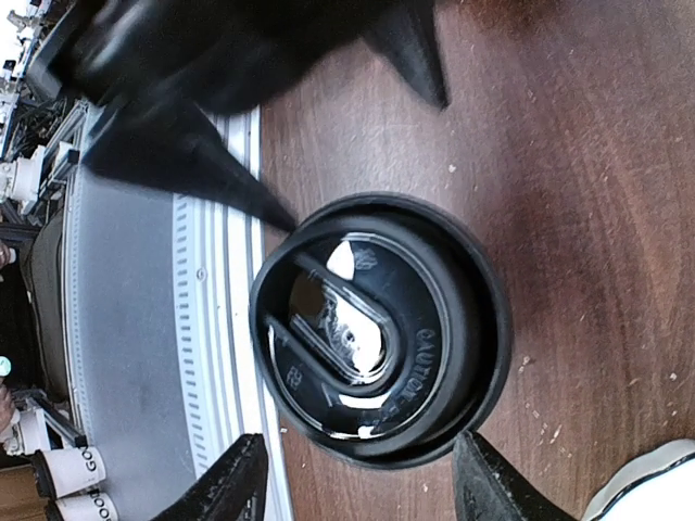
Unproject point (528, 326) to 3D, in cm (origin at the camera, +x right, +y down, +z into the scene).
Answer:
(9.8, 3.8, 18.8)

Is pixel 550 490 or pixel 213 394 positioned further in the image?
pixel 213 394

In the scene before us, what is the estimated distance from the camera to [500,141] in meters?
0.201

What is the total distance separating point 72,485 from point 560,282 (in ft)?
2.279

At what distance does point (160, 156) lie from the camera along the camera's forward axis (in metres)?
0.092

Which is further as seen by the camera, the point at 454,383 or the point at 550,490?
the point at 550,490

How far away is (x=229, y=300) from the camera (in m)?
0.302

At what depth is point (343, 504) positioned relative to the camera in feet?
0.776

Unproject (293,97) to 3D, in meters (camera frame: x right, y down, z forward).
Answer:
(-0.049, -0.133, 0.284)

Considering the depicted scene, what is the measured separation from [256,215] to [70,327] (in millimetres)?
650

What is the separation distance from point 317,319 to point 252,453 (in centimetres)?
4.4

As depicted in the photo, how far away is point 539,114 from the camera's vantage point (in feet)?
0.622

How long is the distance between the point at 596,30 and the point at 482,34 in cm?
7.9

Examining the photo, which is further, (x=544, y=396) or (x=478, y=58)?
(x=478, y=58)

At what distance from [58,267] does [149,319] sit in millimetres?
473

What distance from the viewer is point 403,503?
0.214 m

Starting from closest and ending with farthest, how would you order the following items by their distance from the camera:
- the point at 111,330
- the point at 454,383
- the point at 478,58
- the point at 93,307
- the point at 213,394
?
the point at 454,383
the point at 478,58
the point at 213,394
the point at 111,330
the point at 93,307

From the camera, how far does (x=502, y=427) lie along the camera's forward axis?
18.9 cm

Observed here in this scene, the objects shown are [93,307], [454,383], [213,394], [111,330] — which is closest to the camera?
[454,383]

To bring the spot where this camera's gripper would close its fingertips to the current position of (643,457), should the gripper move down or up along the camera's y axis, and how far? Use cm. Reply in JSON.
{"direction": "down", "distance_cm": 5.5}

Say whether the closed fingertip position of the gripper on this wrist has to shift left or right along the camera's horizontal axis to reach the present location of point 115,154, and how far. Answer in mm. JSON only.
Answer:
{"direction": "left", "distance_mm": 65}

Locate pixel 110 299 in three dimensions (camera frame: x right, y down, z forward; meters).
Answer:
(-0.333, 0.057, 0.428)

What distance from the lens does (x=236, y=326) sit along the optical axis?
0.296 m

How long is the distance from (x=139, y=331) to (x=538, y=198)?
1.384 feet

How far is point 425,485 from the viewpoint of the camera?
0.208 m

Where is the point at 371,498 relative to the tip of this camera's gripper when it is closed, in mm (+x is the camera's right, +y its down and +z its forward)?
(12, 118, 133)

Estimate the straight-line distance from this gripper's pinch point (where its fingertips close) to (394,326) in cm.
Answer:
3.8
